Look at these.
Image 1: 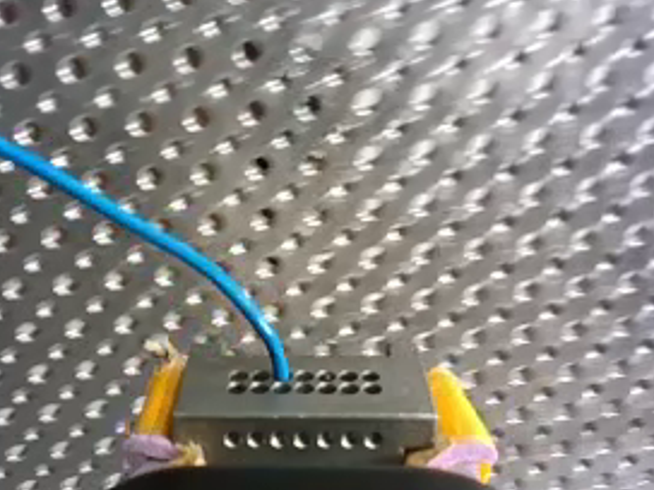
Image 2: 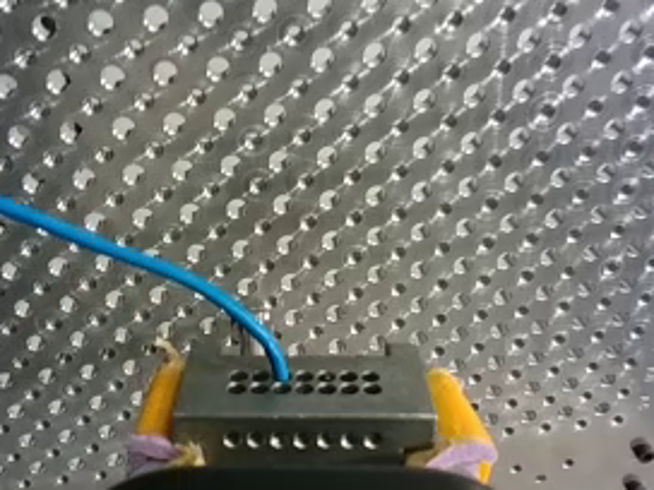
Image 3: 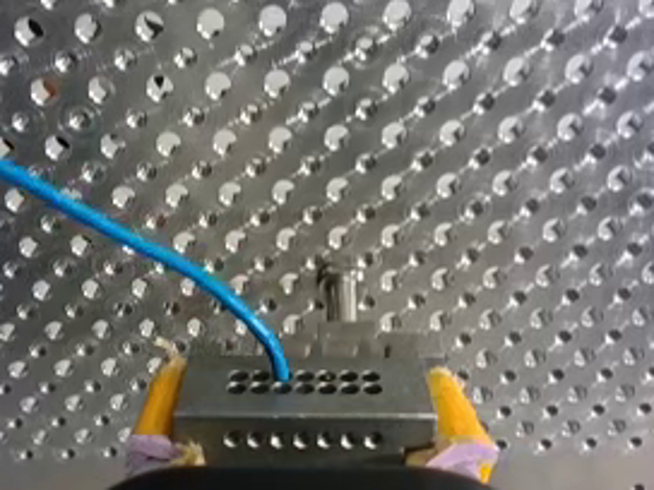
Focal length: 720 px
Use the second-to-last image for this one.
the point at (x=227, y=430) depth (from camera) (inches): 5.1
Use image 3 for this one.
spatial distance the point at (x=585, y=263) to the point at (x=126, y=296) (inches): 7.2
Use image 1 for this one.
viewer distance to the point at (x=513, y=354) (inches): 11.9
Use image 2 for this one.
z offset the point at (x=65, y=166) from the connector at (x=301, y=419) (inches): 6.5
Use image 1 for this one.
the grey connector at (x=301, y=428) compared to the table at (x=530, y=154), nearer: grey connector
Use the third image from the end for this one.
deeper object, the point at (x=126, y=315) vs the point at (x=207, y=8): point at (x=126, y=315)
